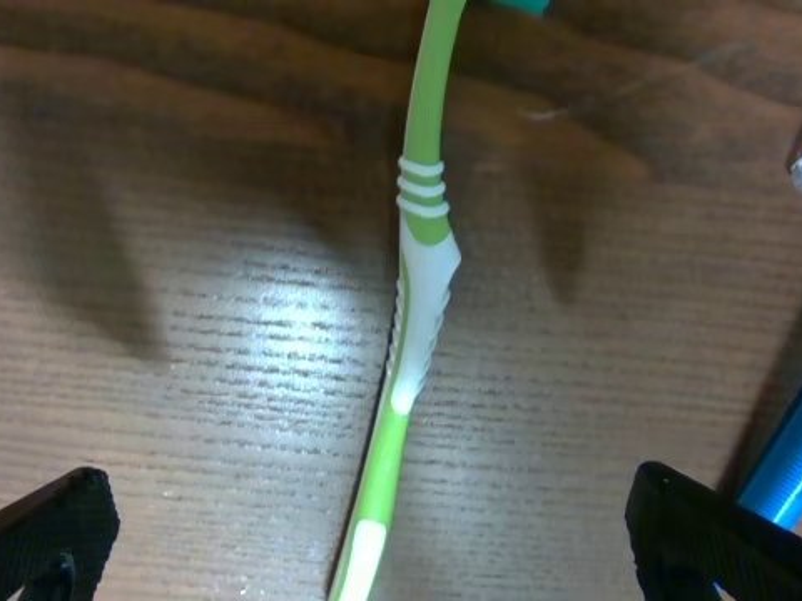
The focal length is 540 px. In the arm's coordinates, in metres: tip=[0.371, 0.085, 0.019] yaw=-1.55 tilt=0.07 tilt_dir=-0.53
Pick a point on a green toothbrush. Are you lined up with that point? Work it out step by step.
Green toothbrush: at (423, 251)
Where the gripper would land: (349, 395)
Offset right in the picture ~ 0.013 m
Offset up in the picture ~ 0.038 m
Picture right, in the arm's axes = (cos(yaw), sin(yaw)) = (cos(-1.55), sin(-1.55)) = (0.021, -1.000)
Picture up, in the arm's axes = (-sin(yaw), cos(yaw)) = (1.000, 0.021)
Move = offset right * picture right + offset up * picture up = 0.013 * (0.021, -1.000) + 0.038 * (1.000, 0.021) = (0.038, -0.012) m
New position = tip + move = (0.371, 0.085) + (0.038, -0.012) = (0.409, 0.073) m
Distance to move = sqrt(0.038**2 + (-0.012)**2) = 0.040 m
Lined up (within 0.02 m)? 0.040 >= 0.02, so no
